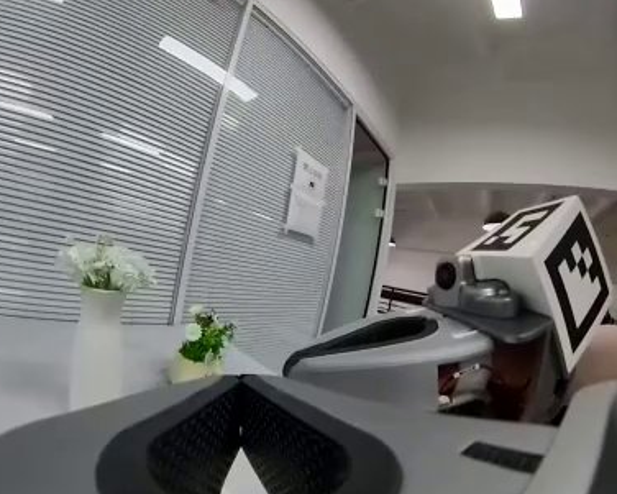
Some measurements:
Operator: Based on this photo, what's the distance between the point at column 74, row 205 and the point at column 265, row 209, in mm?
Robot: 864 mm
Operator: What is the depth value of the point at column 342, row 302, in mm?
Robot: 2558 mm
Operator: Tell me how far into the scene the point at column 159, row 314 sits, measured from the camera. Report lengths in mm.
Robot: 819 mm
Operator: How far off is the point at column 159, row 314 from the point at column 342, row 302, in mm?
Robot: 1988 mm
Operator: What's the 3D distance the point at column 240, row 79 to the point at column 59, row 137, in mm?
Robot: 858 mm
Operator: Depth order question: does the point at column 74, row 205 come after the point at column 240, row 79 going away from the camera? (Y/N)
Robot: N
